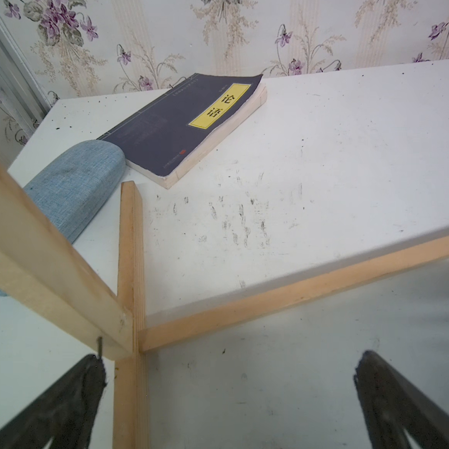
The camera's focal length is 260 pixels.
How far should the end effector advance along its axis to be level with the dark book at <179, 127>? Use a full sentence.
In the gripper's forward direction, the gap from the tips to the dark book at <179, 127> measures 25.7 centimeters.

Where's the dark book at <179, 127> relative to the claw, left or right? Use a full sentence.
Compared with the jaws, the dark book at <179, 127> is off to the left.

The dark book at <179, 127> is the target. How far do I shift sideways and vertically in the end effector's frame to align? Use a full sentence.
The alignment correction needed for the dark book at <179, 127> in the gripper frame is 6.0 centimeters to the left and 4.1 centimeters up.

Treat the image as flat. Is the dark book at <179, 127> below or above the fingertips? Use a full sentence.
The dark book at <179, 127> appears above the fingertips in the image.

